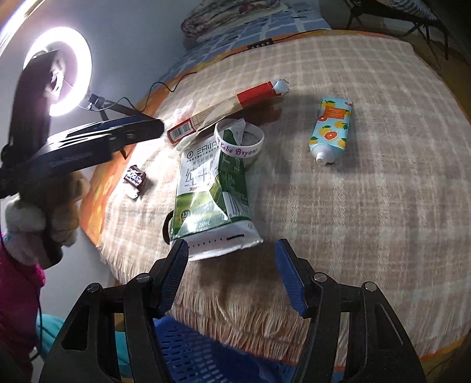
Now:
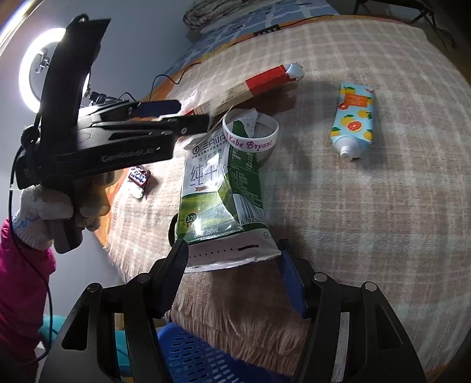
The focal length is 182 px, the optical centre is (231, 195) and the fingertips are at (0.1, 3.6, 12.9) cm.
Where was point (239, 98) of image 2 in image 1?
[231, 109]
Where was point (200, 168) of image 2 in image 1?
[194, 171]
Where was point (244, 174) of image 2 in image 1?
[232, 176]
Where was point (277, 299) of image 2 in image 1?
[261, 284]
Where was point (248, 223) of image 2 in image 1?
[235, 216]
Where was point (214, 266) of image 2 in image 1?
[205, 254]
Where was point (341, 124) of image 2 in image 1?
[318, 133]
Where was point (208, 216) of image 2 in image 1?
[200, 212]
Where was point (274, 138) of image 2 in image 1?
[259, 146]
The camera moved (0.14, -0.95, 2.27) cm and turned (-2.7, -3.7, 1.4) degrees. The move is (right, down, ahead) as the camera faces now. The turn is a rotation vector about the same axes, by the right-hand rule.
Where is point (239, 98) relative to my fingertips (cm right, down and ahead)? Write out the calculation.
Match in image 1: (231, 109)
Lens distortion: too large to triangulate
Estimated depth ≈ 15.1 cm
Right of the camera ≈ 0.7 cm
Down from the camera ≈ -9.0 cm
Offset = (right, down, depth) − fingertips = (0.7, -9.0, 15.1) − (0.1, 3.6, 12.9) = (0.6, -12.6, 2.2) cm
Between the fingers? no
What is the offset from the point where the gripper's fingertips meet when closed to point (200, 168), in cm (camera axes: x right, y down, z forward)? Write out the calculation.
Match in image 1: (194, 171)
Lens distortion: small
Corrected for the turn = (194, 171) rotated by (2.7, 3.7, -1.4) degrees = (205, 163)
Disparity in x = 205 − 200 = 5 px, too small to triangulate
Estimated depth ≈ 16.6 cm
Right of the camera = (x − centre x) × depth / focal length = (200 − 231) × 16.6 / 182 = -2.8 cm
Down from the camera = (y − centre y) × depth / focal length = (168 − 195) × 16.6 / 182 = -2.5 cm
Offset = (right, down, depth) − fingertips = (-2.8, -2.5, 16.6) − (0.1, 3.6, 12.9) = (-2.9, -6.1, 3.7) cm
Between the fingers? no
